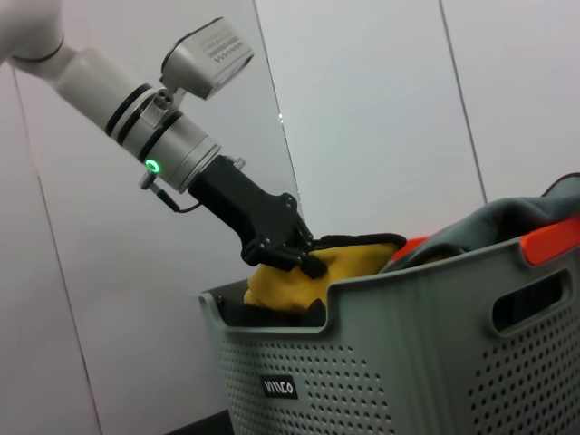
**Question:** Find the distance between pixel (421, 347) and the camera. [m] No need to be exact. Reply in plain English.
**Answer:** From where the picture was taken, pixel (421, 347) is about 0.38 meters away.

**Question:** Which of these two is further from the camera: pixel (228, 126), pixel (81, 279)? Reply in plain English.
**Answer:** Of pixel (228, 126) and pixel (81, 279), the one with the larger depth is pixel (228, 126).

**Question:** camera to pixel (436, 100) distance pls
[m] No need to be exact. Reply in plain English.
**Answer:** In camera coordinates, pixel (436, 100) has a depth of 0.64 meters.

**Question:** Can you tell me whether pixel (502, 320) or pixel (278, 48) is closer to the camera? Reply in plain English.
**Answer:** Pixel (502, 320) and pixel (278, 48) differ in depth, and the closer of them is pixel (502, 320).

**Question:** How far away from the viewer does pixel (196, 249) sit? [m] No need to be exact. Reply in plain English.
**Answer:** Pixel (196, 249) appears at a camera distance of 0.85 meters.

**Question:** How far would I have to move to get from pixel (436, 100) to pixel (228, 126) in a straight line? [m] No need to be exact. Reply in plain English.
**Answer:** Pixel (436, 100) and pixel (228, 126) are 0.38 meters apart.

**Question:** What's the 3D distance pixel (81, 279) to pixel (278, 48)? [m] No need to be exact. Reply in plain English.
**Answer:** A string stretched from pixel (81, 279) to pixel (278, 48) would measure 0.48 meters.

